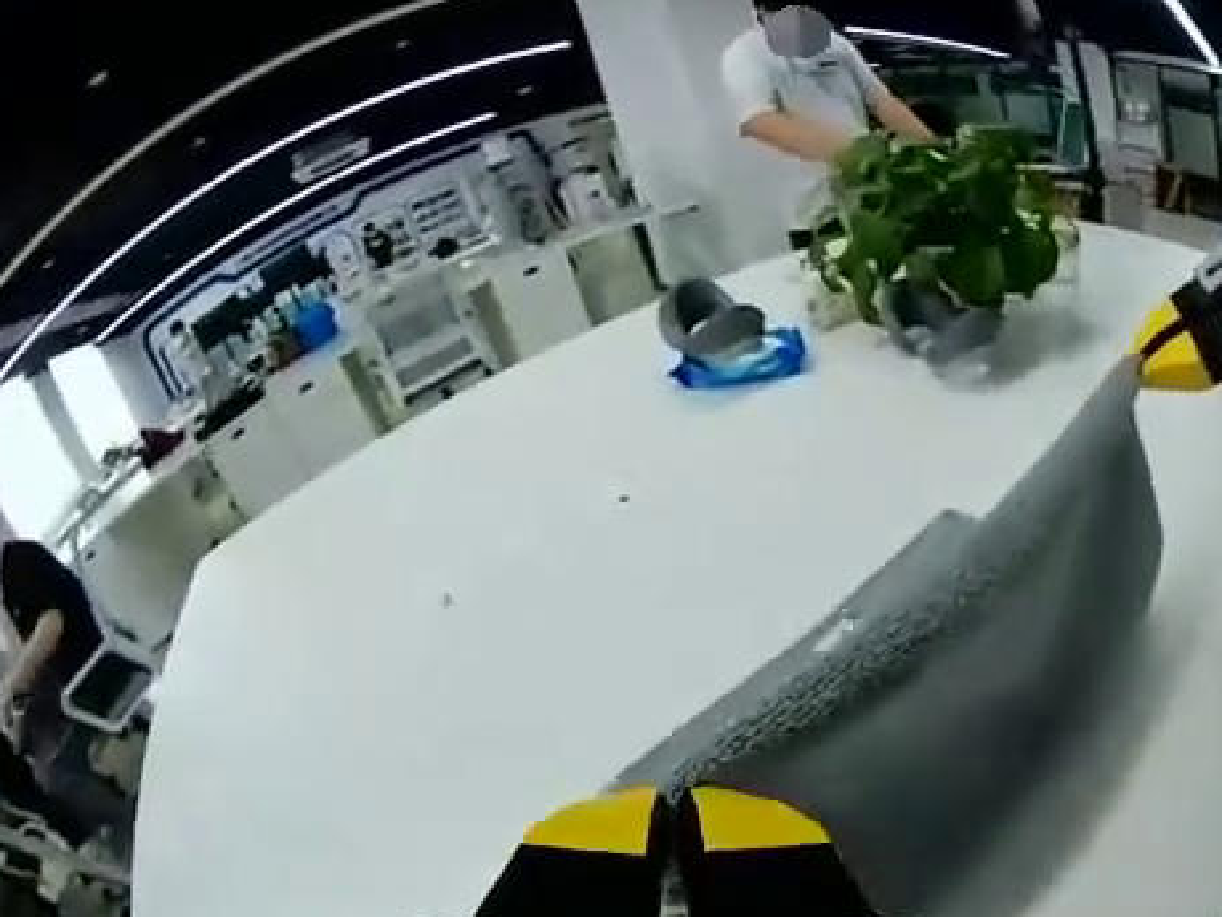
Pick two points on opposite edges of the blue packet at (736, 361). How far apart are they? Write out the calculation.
True size ≈ 17.7 cm
Edge pixels: (670, 375), (806, 347)
Apparent size = sqrt((806 - 670)^2 + (375 - 347)^2) = 139 px
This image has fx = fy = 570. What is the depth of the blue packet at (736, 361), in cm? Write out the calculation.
Distance = focal length * true size / apparent size = 570 * 17.7 / 139 = 72.6 cm
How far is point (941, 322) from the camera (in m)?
0.661
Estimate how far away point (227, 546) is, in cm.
77.4
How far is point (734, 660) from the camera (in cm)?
36.9
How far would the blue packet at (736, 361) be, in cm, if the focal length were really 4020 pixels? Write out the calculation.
Distance = focal length * true size / apparent size = 4020 * 17.7 / 139 = 511.9 cm
